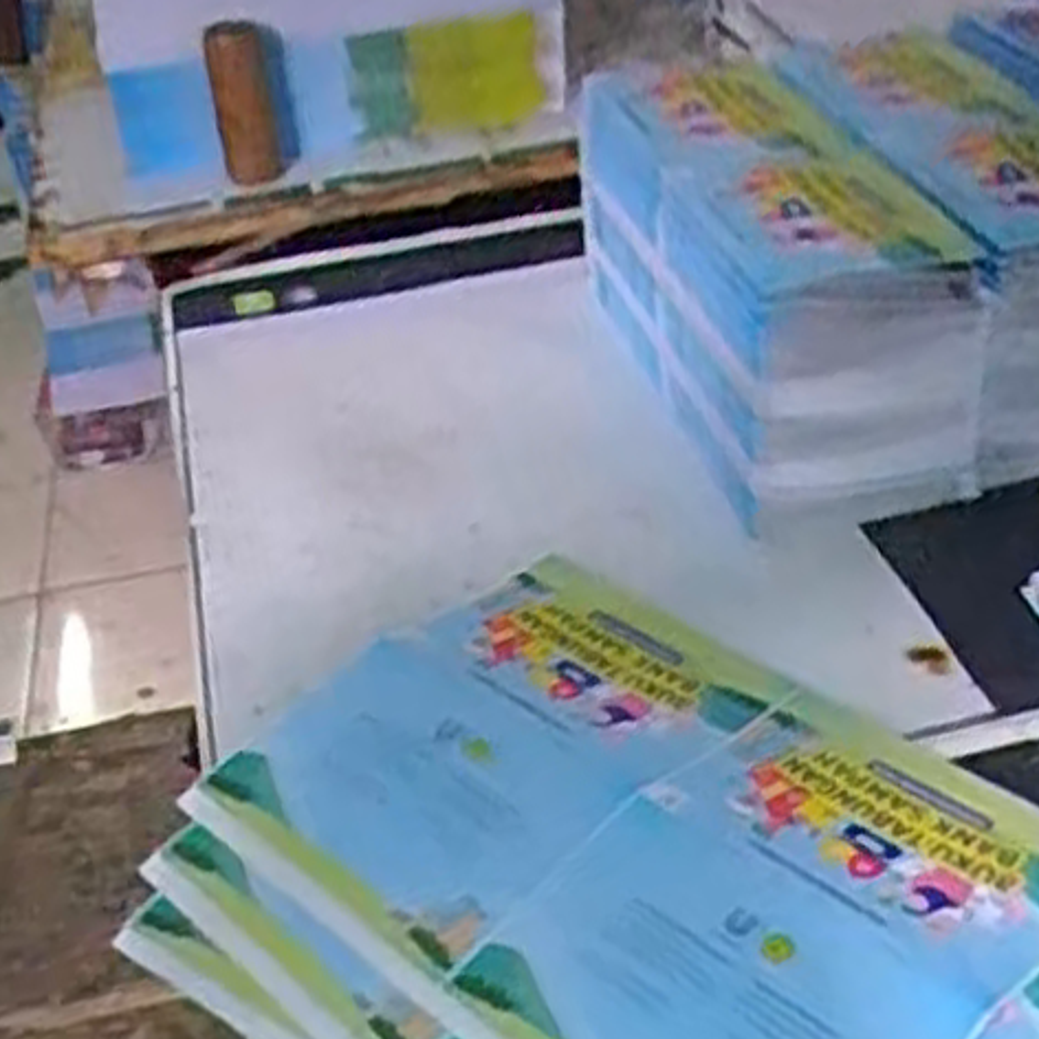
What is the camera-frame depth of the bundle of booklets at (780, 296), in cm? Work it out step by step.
Edge pixels: (750, 61), (750, 533)
True size across the line of sight ≈ 26.5 cm
Size in the image = 533 − 61 = 472 px
Focal length ≈ 1500 px
Distance from the camera = focal length × true size / size in the image = 1500 × 26.5 / 472 = 84.2 cm
